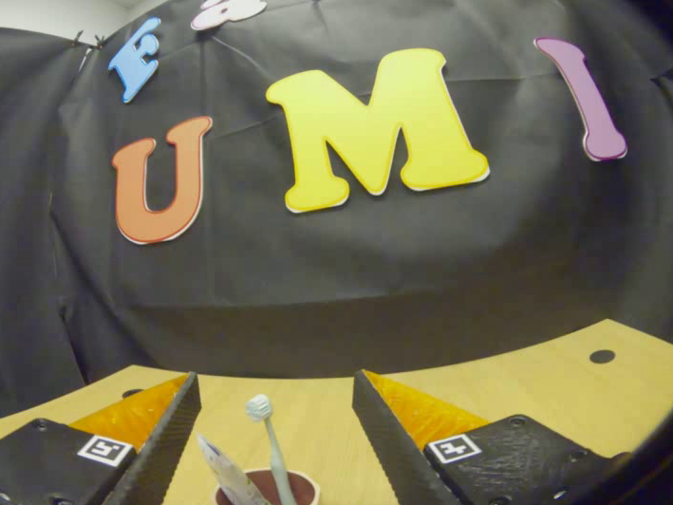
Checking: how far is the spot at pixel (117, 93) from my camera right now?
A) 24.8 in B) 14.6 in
A

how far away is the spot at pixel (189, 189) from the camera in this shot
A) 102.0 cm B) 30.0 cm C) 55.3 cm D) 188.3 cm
C

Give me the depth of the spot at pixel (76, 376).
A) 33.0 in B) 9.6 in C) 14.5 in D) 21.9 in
D

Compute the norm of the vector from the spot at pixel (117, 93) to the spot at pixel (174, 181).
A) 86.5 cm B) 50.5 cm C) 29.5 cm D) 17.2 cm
B

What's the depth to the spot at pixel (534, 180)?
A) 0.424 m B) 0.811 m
A

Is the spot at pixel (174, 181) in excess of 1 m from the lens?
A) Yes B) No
B

